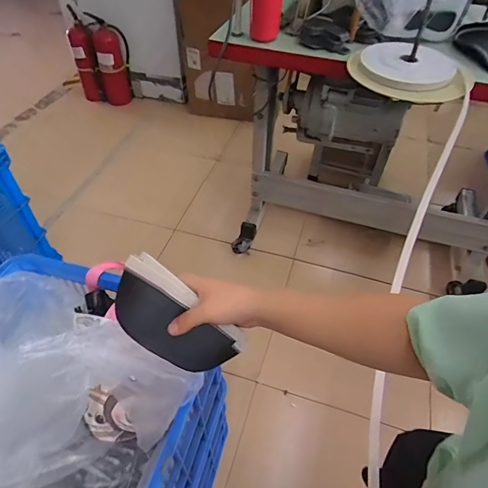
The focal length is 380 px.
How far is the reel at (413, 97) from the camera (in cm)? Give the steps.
Opposite edges: (346, 67), (472, 88)
Actual span: about 27.4 cm
Span in pixels = sqrt((472 - 346)^2 + (88 - 67)^2) = 128 px
Depth = focal length * actual span / span in pixels = 380 * 27.4 / 128 = 81.3 cm
